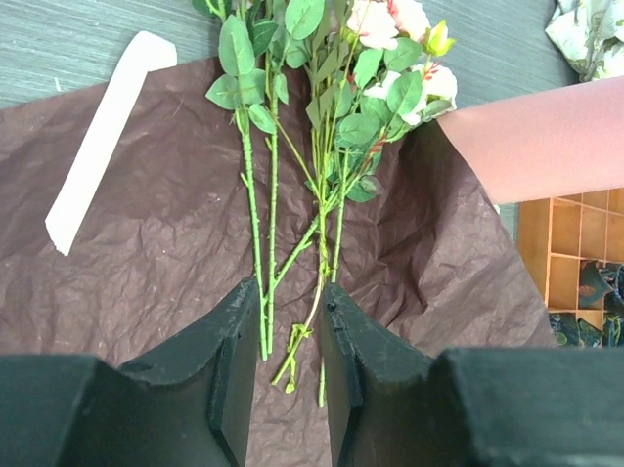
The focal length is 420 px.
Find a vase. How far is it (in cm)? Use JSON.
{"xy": [604, 134], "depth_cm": 34.3}
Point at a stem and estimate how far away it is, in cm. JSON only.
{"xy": [242, 117], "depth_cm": 39.6}
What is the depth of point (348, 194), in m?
0.472
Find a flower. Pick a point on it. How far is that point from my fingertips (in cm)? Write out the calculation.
Where the fingertips would meet: at (288, 286), depth ≈ 14.9 cm
Flower: at (372, 22), depth ≈ 42.8 cm
Ahead = object depth − fingertip depth = 42.8 − 14.9 = 27.9 cm
Right of the fingertips ≈ 8.1 cm
Down from the fingertips ≈ -23.4 cm
Straight-line distance = √(ahead² + right² + down²) = √(27.9² + 8.1² + (-23.4)²) = 37.3 cm
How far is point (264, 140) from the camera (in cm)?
42.5
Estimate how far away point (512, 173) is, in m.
0.418
